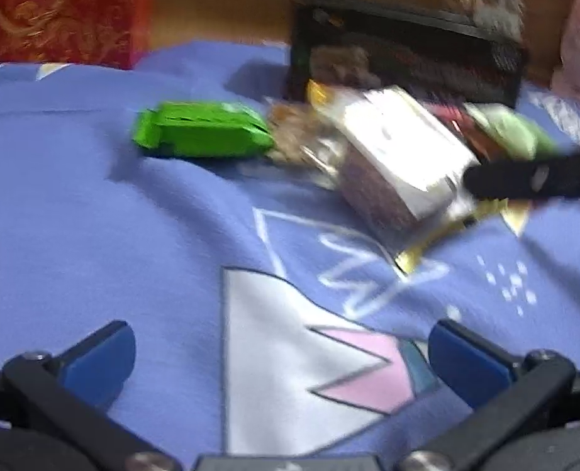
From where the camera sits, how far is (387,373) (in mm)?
164

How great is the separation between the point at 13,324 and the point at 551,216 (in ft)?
1.004

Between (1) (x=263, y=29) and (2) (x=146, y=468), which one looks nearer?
(2) (x=146, y=468)

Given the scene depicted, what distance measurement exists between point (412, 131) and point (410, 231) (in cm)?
6.1

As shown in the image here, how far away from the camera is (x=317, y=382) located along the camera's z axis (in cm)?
15.6

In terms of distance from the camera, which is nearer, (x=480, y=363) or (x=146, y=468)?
(x=146, y=468)

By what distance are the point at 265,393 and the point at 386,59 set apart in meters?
0.296

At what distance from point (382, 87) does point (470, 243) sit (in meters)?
0.183

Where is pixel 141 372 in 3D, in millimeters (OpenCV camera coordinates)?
(-51, 48, 152)

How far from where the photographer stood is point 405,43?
1.139ft

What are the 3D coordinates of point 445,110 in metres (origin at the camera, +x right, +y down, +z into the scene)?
(0.120, -0.096, 0.340)

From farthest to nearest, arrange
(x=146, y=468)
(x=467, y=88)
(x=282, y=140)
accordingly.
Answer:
(x=467, y=88), (x=282, y=140), (x=146, y=468)

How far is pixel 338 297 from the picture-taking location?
0.195 metres

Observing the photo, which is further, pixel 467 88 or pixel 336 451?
pixel 467 88

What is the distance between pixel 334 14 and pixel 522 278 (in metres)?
0.246

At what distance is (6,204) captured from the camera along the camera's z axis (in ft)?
0.701

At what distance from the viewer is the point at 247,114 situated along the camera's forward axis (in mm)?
293

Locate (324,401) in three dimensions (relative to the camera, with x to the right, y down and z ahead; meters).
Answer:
(0.012, 0.056, 0.151)

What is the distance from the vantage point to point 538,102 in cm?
48.7

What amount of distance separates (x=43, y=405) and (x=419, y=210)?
18.3cm

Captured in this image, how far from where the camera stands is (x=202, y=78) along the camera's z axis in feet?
1.272

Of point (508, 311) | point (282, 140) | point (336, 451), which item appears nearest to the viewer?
point (336, 451)

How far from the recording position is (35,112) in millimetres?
304
